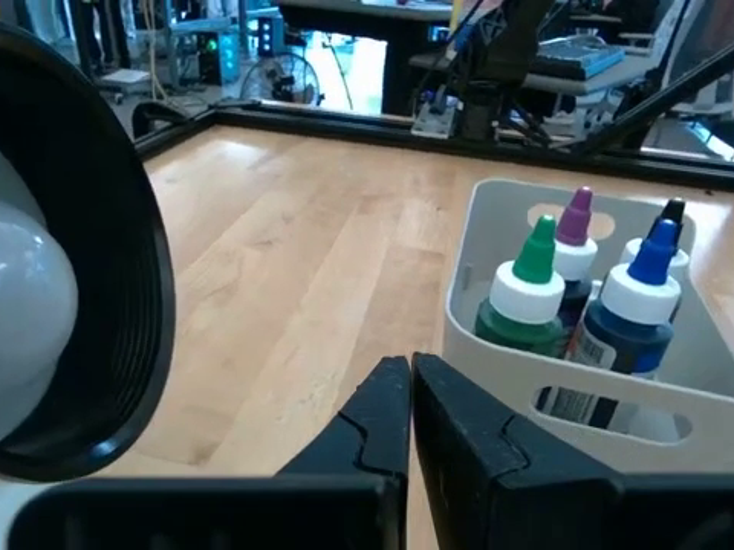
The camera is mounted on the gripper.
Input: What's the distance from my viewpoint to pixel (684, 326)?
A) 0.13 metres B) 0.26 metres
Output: B
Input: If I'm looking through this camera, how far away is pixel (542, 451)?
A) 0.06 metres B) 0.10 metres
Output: A
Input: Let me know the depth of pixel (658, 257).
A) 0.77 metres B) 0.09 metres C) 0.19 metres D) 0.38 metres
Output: C
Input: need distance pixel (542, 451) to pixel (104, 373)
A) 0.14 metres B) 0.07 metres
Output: A
